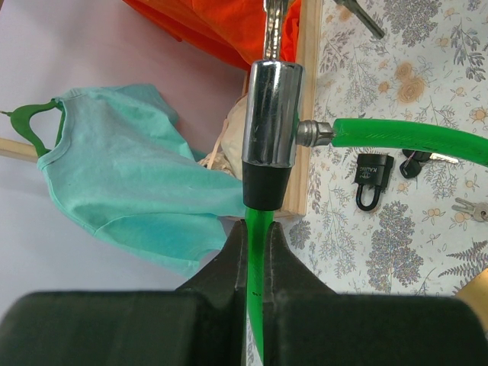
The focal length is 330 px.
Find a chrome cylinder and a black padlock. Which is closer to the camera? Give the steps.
Chrome cylinder: pixel (277, 75), depth: about 11.8 cm
Black padlock: pixel (373, 164), depth: about 49.8 cm
Comparison: 11.8 < 49.8
Closer: chrome cylinder
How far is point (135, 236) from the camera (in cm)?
43.2
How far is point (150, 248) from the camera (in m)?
0.435
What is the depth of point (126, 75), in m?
0.767
